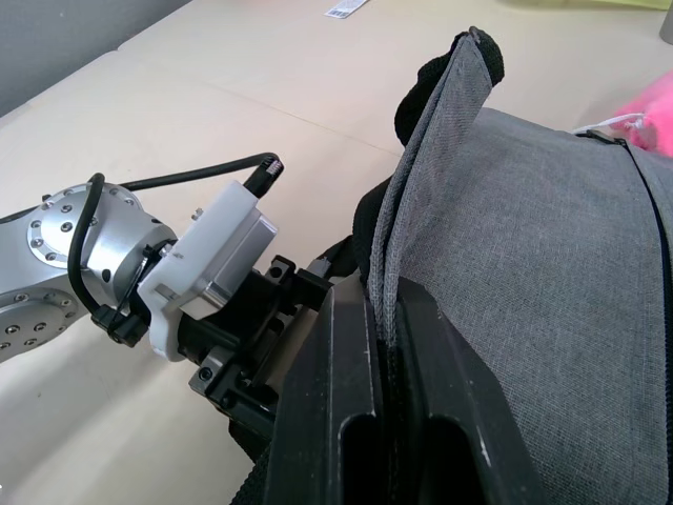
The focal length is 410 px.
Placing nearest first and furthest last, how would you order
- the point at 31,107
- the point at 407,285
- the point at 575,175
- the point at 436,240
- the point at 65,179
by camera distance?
the point at 407,285 < the point at 436,240 < the point at 575,175 < the point at 65,179 < the point at 31,107

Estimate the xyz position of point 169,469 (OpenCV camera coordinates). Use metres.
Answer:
(-0.090, 0.119, 0.228)

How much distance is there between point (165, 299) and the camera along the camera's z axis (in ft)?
0.550

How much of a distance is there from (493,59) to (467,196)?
0.043 m

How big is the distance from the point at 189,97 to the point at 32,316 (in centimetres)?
36.0

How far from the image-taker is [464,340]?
0.227 feet

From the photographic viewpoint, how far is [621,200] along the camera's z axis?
14.7 cm

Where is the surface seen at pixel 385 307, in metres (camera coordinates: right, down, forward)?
(0.010, 0.010, 0.076)

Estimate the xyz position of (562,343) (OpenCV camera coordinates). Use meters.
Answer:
(0.059, 0.023, 0.105)

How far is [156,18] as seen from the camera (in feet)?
2.286

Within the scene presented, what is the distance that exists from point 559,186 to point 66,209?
8.80 inches

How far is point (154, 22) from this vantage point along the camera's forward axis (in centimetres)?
69.6

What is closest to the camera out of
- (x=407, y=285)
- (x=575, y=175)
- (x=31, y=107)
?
(x=407, y=285)

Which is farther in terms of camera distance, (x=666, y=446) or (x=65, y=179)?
(x=65, y=179)

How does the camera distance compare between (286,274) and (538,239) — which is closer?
(538,239)

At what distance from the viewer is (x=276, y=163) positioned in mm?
192

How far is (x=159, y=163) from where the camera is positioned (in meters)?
0.412

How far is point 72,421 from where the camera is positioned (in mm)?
259

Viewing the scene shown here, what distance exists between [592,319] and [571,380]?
0.021m

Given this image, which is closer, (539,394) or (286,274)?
(539,394)

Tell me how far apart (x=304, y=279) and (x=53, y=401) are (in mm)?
201

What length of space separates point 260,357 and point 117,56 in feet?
2.063

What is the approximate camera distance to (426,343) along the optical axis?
2.65 inches
